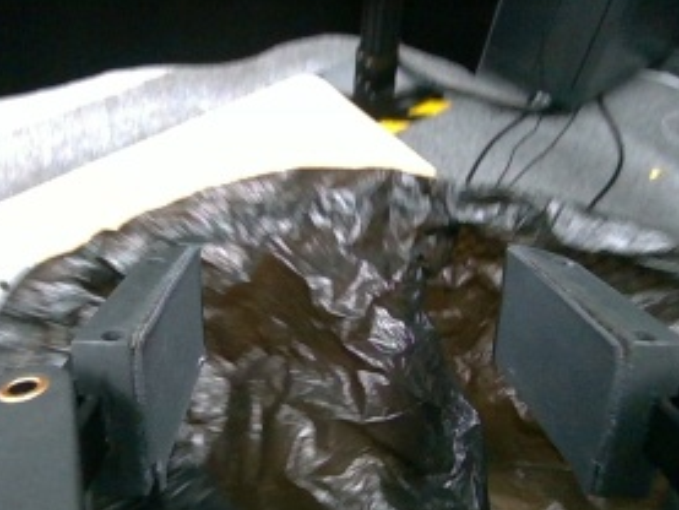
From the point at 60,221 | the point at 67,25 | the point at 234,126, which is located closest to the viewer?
the point at 60,221

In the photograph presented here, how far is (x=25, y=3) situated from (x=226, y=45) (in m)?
0.482

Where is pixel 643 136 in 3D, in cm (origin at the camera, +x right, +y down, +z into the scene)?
(83.2, -32.7, 150.4)

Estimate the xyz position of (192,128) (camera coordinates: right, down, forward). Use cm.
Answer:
(-16.2, -13.9, 57.3)

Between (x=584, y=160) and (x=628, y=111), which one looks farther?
(x=628, y=111)

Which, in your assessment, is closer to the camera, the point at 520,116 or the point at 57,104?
the point at 57,104

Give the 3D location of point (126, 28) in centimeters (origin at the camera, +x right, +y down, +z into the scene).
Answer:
(-48.1, -51.2, 115.9)

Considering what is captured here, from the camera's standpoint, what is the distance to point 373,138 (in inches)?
22.27

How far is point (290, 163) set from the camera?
54.1 centimetres

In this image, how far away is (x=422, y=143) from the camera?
146.3 cm

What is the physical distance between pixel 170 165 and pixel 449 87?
126.1 cm

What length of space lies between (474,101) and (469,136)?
153 millimetres

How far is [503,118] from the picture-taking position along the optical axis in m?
1.529

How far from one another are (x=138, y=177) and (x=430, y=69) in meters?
1.305

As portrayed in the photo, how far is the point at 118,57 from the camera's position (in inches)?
46.97

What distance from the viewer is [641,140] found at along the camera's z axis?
4.905 feet

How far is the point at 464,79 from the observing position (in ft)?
5.370

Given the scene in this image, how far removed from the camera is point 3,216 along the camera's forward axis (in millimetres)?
490

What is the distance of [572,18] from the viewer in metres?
1.332

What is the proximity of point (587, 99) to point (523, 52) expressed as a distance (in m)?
0.219

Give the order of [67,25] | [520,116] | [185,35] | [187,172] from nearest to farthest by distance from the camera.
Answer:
1. [187,172]
2. [67,25]
3. [185,35]
4. [520,116]

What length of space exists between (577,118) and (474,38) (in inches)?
15.56

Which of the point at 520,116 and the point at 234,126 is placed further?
the point at 520,116
